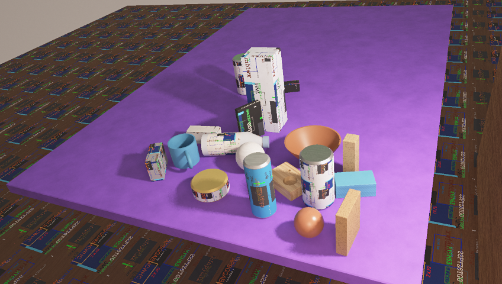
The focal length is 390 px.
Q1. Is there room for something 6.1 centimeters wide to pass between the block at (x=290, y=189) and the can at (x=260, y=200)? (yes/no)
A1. no

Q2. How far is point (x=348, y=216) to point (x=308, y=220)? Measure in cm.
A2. 8.4 centimeters

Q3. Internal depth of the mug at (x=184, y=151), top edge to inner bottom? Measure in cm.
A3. 5.6 centimeters

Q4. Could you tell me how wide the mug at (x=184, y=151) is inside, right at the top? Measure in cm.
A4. 6.4 centimeters

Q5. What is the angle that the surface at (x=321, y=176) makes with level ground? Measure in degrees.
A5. 90 degrees

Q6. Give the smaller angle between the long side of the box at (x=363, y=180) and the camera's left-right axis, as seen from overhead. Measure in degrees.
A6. 4 degrees

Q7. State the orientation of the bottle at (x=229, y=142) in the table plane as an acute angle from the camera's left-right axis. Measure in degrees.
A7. 7 degrees

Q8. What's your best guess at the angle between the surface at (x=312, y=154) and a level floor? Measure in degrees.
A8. 0 degrees

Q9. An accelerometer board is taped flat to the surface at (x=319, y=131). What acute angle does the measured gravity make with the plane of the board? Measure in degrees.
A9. 32 degrees

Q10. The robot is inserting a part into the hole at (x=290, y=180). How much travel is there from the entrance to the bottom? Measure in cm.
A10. 1.2 centimeters

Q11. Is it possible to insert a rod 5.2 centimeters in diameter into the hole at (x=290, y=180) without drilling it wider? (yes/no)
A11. no

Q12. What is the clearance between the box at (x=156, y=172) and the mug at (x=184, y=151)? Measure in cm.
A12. 1.5 centimeters

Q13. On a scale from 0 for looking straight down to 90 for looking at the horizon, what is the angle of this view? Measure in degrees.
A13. 57 degrees

